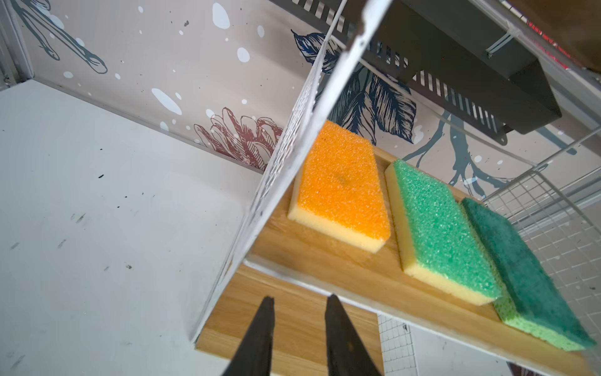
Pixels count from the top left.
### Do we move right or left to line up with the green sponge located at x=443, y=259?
right

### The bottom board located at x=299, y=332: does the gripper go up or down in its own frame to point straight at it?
down

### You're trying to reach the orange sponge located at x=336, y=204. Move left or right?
right

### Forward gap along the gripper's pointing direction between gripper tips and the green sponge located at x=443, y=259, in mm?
49

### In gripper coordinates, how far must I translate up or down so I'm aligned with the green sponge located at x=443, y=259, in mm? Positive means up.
-24

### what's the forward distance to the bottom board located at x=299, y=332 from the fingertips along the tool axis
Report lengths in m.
0.130

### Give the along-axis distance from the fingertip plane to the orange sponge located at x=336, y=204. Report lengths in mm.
59

